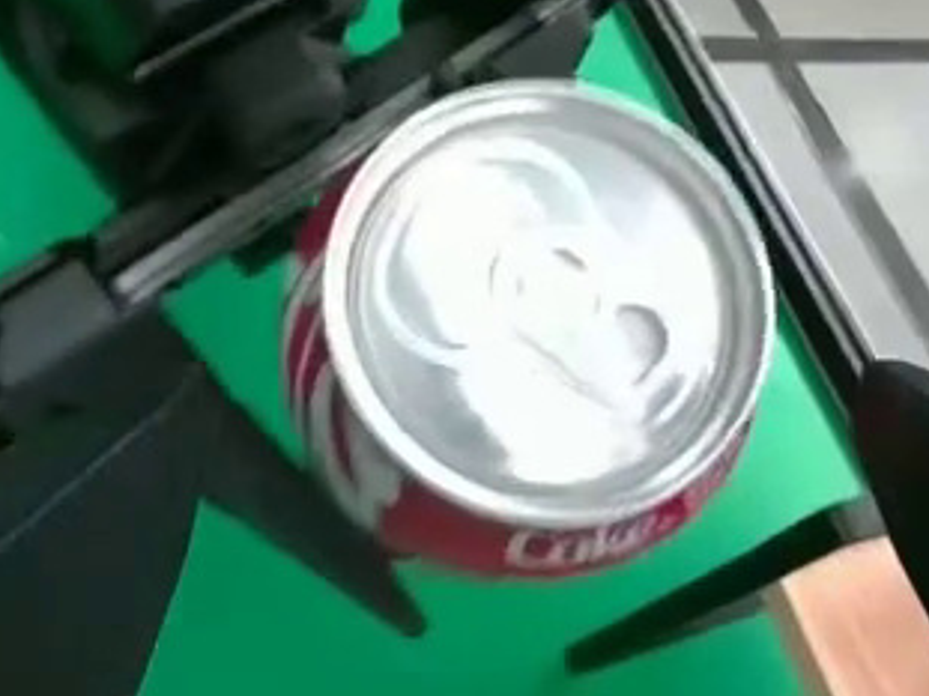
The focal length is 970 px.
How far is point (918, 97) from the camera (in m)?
2.170
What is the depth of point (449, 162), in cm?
12.0
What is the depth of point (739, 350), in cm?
11.9
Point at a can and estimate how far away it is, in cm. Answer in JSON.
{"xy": [533, 303], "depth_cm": 11.7}
